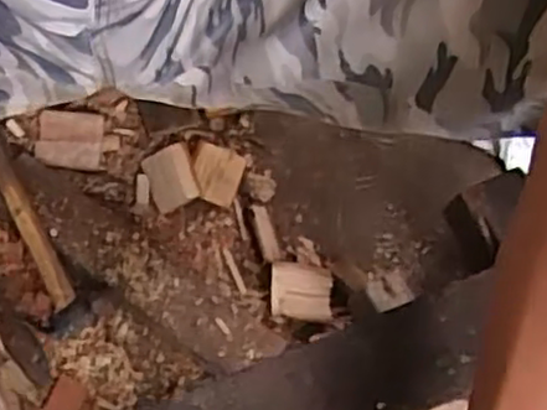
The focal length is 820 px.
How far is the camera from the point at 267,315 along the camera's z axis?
0.835 metres

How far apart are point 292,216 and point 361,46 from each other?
1.420 feet

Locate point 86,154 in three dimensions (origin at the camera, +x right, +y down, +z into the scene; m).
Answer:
(-0.199, -0.054, 0.858)

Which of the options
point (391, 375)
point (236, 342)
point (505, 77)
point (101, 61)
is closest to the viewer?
point (505, 77)

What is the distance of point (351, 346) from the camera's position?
1.571ft

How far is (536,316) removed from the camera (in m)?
0.335

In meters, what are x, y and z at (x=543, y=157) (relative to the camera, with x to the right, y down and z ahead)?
(0.107, -0.019, 0.343)

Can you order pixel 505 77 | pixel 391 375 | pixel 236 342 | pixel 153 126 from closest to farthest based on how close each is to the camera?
pixel 505 77, pixel 391 375, pixel 236 342, pixel 153 126

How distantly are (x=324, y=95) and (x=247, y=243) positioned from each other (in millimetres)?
354

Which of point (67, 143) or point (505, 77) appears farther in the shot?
point (67, 143)

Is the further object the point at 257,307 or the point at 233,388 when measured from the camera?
the point at 257,307

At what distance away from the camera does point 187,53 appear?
0.548 meters

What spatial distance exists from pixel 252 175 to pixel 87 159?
0.179m

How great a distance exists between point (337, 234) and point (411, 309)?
1.374 ft

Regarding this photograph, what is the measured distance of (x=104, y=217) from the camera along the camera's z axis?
0.806 meters

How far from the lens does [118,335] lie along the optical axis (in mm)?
814

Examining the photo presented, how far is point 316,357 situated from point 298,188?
45.6 cm

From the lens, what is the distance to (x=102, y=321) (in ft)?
2.669

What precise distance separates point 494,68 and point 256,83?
0.526 ft

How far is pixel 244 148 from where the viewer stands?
91.1 cm

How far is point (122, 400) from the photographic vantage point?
795 mm

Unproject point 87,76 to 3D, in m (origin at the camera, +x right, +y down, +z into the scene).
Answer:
(-0.125, -0.087, 0.542)
